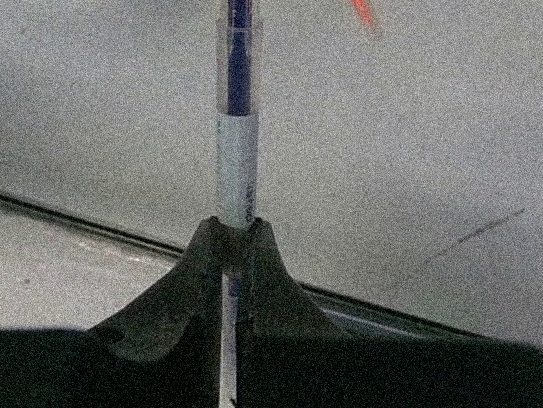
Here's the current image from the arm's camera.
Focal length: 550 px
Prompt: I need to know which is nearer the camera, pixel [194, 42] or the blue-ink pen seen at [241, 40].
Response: the blue-ink pen seen at [241, 40]

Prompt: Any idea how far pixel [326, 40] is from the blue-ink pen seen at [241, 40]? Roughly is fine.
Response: 0.22 m

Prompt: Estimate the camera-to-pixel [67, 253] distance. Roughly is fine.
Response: 0.37 m

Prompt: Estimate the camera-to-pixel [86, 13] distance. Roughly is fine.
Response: 0.33 m

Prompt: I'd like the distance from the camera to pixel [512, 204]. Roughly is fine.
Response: 0.34 m

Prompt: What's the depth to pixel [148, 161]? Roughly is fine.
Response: 0.35 m

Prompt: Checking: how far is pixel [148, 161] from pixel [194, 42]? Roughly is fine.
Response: 0.08 m

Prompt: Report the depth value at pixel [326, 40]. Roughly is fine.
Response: 0.32 m

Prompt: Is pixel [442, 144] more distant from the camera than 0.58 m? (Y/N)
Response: N

